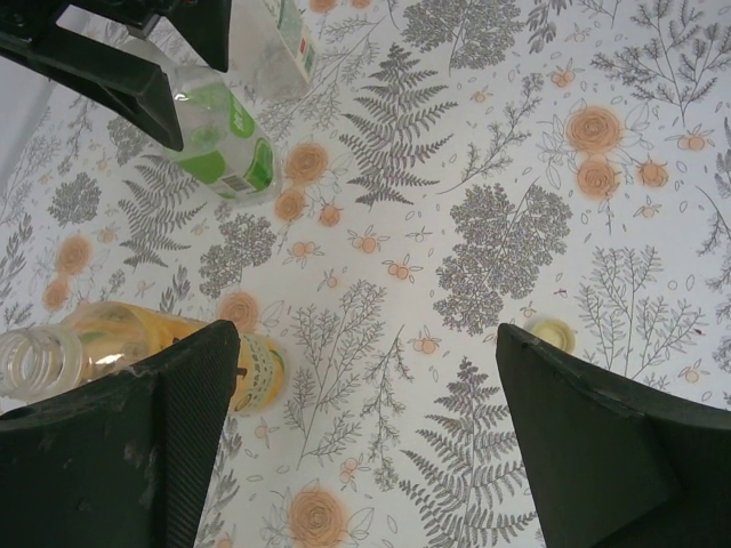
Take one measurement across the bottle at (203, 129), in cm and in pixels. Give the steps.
Actual size ~ 15.7 cm
Edge pixels: (132, 39), (261, 202)
Size in pixels = sqrt((261 - 132)**2 + (202 - 39)**2) = 208 px
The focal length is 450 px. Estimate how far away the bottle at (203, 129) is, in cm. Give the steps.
Distance from the camera = focal length * actual size / size in pixels = 450 * 15.7 / 208 = 34.0 cm
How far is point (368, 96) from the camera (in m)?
0.40
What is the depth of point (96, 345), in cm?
19.3
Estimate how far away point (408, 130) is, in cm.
38.5
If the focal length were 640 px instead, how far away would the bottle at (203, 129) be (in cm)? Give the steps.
Distance from the camera = focal length * actual size / size in pixels = 640 * 15.7 / 208 = 48.3 cm
